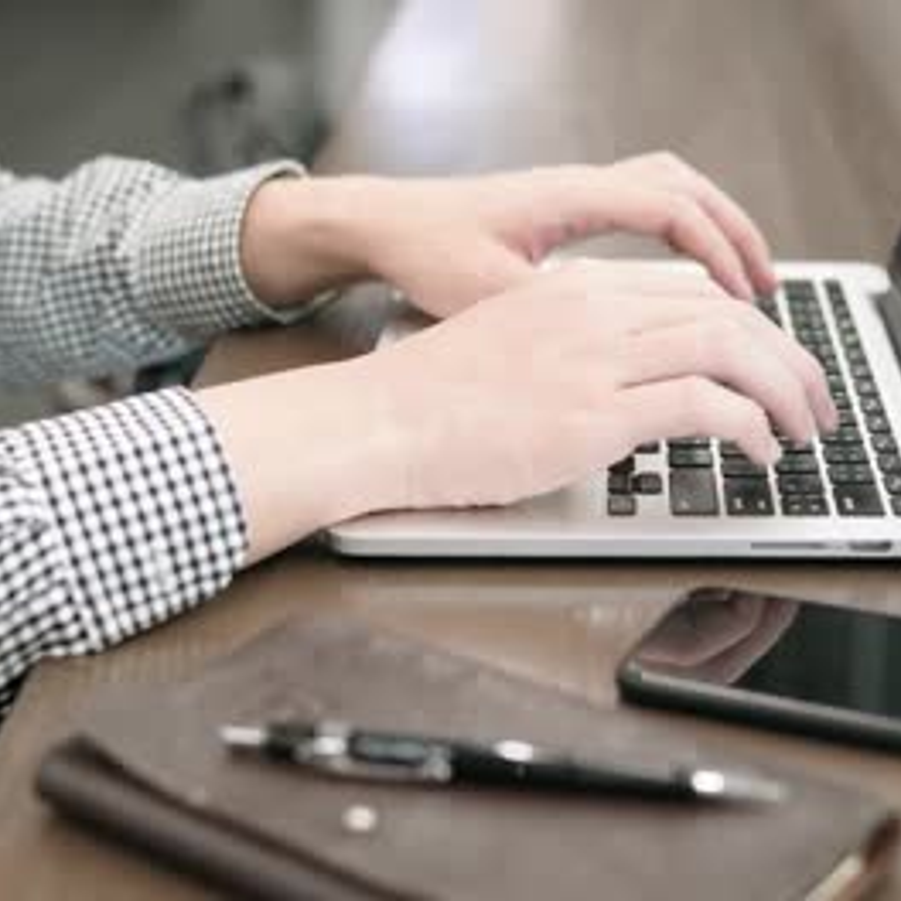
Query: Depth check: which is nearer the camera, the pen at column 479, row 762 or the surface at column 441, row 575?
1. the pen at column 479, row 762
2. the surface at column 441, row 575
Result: 1. the pen at column 479, row 762
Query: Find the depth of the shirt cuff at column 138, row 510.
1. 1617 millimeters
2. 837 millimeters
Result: 2. 837 millimeters
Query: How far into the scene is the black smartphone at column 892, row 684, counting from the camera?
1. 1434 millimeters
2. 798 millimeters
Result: 2. 798 millimeters
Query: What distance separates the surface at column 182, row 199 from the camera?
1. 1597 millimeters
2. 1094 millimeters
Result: 2. 1094 millimeters
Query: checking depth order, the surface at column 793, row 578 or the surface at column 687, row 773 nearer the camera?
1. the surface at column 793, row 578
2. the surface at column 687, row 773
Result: 2. the surface at column 687, row 773
